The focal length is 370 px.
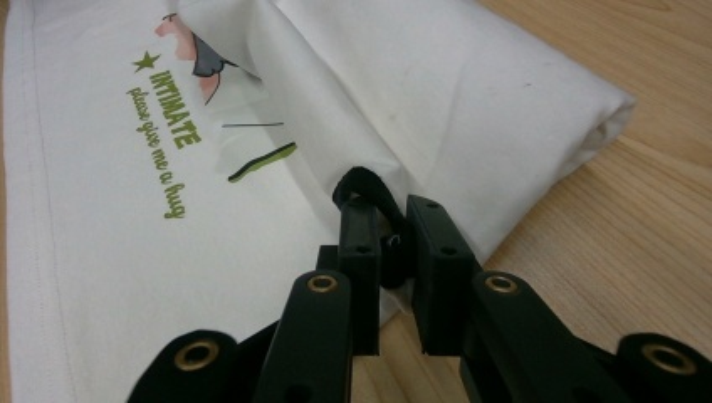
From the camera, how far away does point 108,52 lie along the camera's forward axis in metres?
0.22

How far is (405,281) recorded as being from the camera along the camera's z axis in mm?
92

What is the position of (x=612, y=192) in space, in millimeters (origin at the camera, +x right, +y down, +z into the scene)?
(92, -3, 130)

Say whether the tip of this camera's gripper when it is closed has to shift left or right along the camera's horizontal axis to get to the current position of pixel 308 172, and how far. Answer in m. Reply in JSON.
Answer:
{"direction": "left", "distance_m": 0.028}

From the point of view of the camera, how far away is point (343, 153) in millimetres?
115

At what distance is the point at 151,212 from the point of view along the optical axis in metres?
0.15

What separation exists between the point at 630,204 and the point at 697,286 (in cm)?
3.1

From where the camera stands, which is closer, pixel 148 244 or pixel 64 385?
pixel 64 385

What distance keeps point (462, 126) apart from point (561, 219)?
0.05m

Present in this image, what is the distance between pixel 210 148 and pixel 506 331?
15.0 cm

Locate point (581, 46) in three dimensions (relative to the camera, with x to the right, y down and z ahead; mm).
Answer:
(105, -72, 168)

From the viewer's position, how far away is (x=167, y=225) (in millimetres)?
150

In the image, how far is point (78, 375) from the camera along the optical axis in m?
0.12

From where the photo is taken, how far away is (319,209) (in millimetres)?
136

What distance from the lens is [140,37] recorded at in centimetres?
22.5

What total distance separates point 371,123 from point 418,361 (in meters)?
0.09

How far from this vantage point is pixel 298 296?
0.215ft

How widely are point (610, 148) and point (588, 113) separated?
38 mm

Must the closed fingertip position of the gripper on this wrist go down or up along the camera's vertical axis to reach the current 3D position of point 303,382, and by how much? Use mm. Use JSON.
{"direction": "down", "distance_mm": 17}

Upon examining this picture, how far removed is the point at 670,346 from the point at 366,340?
50mm

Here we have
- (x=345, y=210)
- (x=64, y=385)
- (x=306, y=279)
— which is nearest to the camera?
(x=306, y=279)

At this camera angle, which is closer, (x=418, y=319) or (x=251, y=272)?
(x=418, y=319)

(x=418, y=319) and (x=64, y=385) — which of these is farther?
(x=64, y=385)

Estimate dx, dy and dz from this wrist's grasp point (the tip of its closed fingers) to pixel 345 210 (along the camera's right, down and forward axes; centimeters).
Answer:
(-1.1, -0.4, -1.7)

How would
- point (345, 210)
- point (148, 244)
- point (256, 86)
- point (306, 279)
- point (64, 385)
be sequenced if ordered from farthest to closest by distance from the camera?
1. point (256, 86)
2. point (148, 244)
3. point (64, 385)
4. point (345, 210)
5. point (306, 279)

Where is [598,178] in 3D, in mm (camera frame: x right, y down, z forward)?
(90, -8, 134)

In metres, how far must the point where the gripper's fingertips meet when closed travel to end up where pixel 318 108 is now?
0.05
